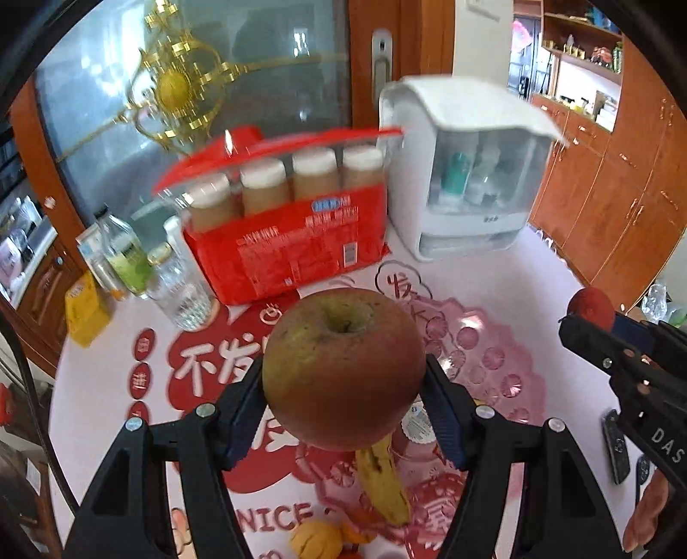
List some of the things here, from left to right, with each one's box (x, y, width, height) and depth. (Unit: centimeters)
1. clear glass jar: [147, 243, 67, 89], 35.9 cm
2. pink glass fruit plate: [296, 297, 250, 262], 29.0 cm
3. yellow banana: [356, 434, 54, 92], 19.9 cm
4. white plastic storage box: [380, 76, 185, 185], 32.9 cm

